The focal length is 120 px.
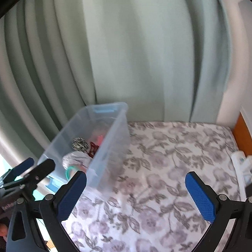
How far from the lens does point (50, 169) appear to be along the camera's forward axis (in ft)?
0.422

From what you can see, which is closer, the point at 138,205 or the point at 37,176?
the point at 37,176

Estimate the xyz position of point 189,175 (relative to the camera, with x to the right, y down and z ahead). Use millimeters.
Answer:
(58, 45, 91)

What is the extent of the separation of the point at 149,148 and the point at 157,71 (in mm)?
273

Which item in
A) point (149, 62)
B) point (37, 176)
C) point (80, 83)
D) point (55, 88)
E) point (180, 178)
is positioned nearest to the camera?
point (37, 176)

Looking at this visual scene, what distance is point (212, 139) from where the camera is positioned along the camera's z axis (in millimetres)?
368

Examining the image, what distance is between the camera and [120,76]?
1.238 ft

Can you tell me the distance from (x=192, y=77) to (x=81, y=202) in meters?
0.532

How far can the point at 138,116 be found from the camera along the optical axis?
1.667 feet

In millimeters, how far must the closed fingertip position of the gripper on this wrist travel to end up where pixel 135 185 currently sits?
238

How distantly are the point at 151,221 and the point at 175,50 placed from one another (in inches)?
18.43

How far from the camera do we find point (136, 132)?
1.665ft

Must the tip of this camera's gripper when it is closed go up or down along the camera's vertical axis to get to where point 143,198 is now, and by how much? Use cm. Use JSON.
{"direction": "down", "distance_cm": 15.4}

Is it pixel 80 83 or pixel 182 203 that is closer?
pixel 182 203

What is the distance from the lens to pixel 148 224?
221mm

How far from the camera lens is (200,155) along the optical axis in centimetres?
33.6

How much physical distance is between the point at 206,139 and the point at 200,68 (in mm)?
259

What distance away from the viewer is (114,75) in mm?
376

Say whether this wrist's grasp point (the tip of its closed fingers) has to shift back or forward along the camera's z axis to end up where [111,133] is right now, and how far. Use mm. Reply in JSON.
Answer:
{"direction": "forward", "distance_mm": 161}

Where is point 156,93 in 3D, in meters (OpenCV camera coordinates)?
(0.108, -0.118, 0.411)

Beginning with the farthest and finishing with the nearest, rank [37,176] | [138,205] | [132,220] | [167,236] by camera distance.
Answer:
[138,205] → [132,220] → [167,236] → [37,176]

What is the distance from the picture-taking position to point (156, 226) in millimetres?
211

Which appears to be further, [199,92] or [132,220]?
[199,92]

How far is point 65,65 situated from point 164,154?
0.503 meters

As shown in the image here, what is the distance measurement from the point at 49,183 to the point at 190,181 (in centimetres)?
32.4

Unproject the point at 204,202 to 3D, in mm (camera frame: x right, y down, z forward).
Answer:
(56, 54, 59)

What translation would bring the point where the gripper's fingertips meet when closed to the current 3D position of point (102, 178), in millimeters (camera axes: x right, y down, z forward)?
(-70, 79, 143)
